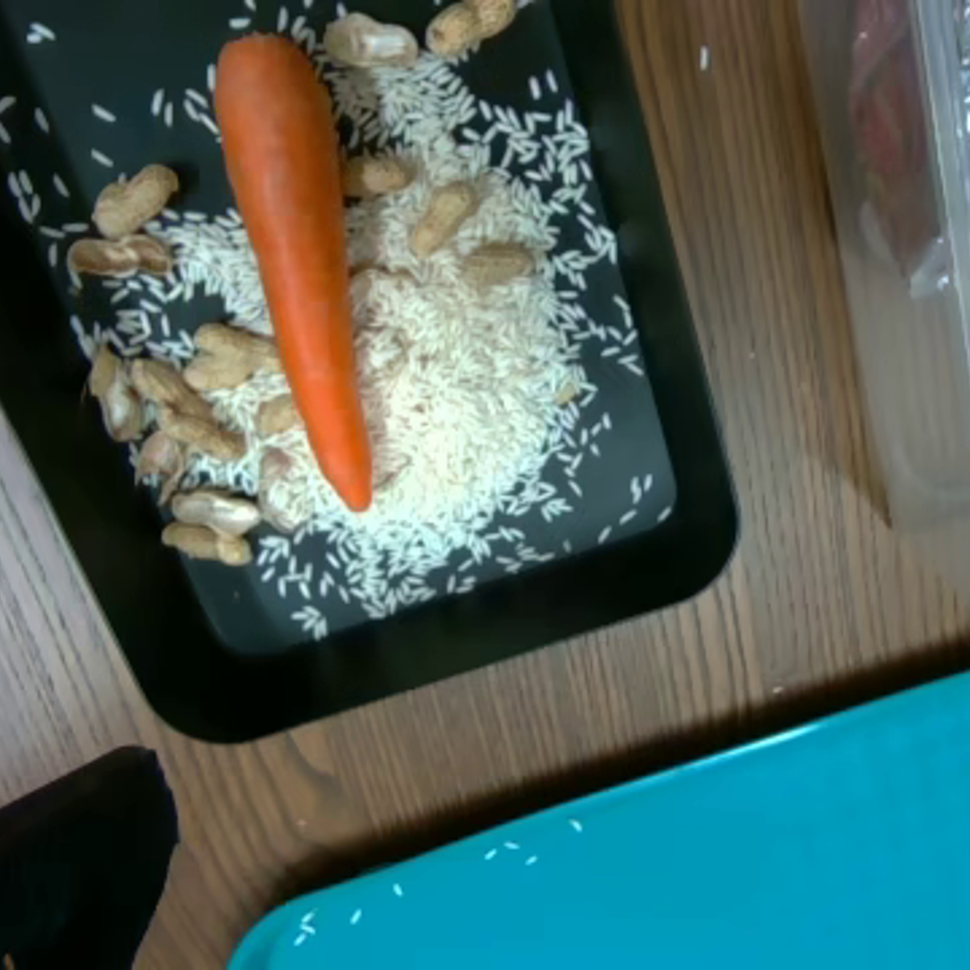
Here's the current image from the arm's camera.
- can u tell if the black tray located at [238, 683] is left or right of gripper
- Left, judging by the image.
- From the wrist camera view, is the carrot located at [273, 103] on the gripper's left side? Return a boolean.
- True
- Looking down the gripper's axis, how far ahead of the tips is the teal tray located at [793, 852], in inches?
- 7.2in.
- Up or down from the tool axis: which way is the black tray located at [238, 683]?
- It's down in the gripper's frame.
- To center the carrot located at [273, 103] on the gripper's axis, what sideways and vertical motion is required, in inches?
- It's 3.3in left and 2.4in up in the gripper's frame.
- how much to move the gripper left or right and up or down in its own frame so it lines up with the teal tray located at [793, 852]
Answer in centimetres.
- Move the gripper 8.3cm right and 21.7cm down.
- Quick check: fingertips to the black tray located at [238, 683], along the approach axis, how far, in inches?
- 6.4in or so.
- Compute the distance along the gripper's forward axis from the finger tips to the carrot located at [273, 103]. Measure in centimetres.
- The carrot located at [273, 103]: 17.8cm.
